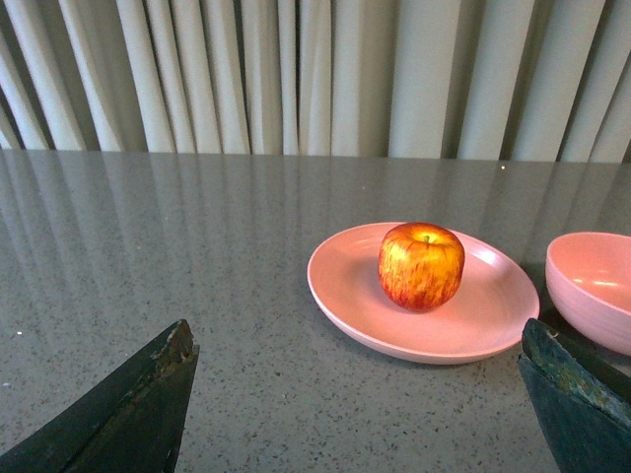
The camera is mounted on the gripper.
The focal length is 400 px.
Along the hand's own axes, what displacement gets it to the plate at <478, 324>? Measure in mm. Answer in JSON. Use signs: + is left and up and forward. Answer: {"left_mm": -125, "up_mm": -150, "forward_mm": 167}
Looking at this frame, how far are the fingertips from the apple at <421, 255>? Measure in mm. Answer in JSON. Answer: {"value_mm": 212}
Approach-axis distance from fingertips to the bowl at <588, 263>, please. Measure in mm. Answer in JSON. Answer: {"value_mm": 224}
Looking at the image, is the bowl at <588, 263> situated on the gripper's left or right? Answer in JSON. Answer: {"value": "right"}
